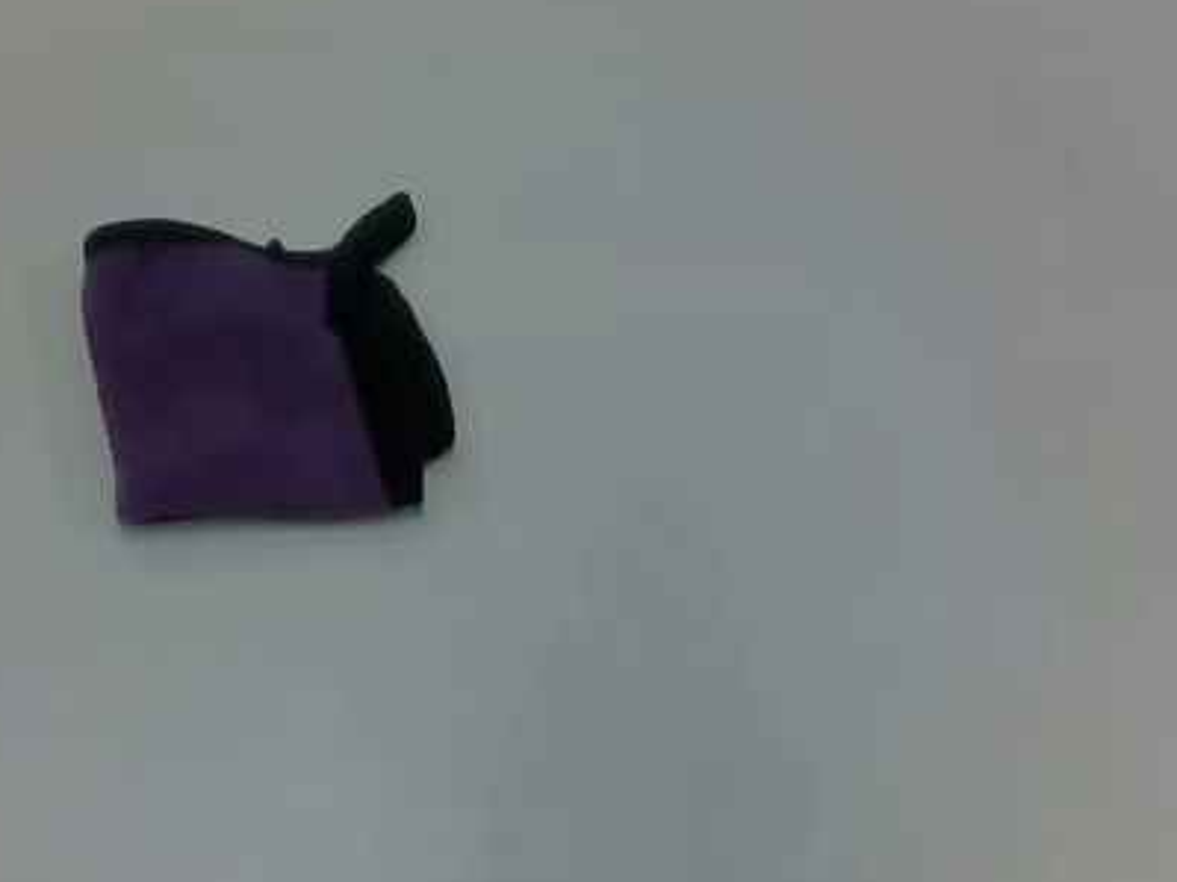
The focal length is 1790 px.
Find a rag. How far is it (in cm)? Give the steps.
Location: (246, 387)
Endpoints: (95, 386), (432, 351)
Size in pixels = √((432 - 95)² + (386 - 351)²) = 339 px
True size ≈ 10.9 cm
Depth = focal length · true size / size in pixels = 1790 · 10.9 / 339 = 57.6 cm
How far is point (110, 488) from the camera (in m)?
0.566
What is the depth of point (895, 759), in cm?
51.6
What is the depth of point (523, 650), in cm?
53.5
